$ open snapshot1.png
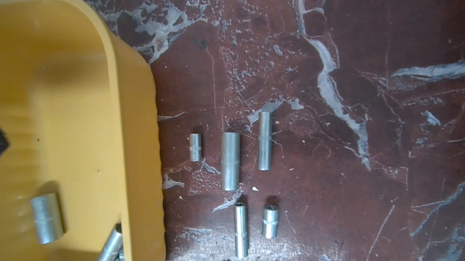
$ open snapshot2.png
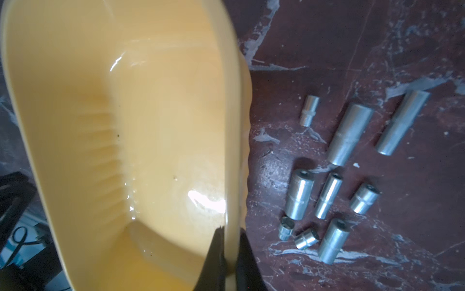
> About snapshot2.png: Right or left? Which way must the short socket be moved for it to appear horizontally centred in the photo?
left
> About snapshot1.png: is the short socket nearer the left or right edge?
left
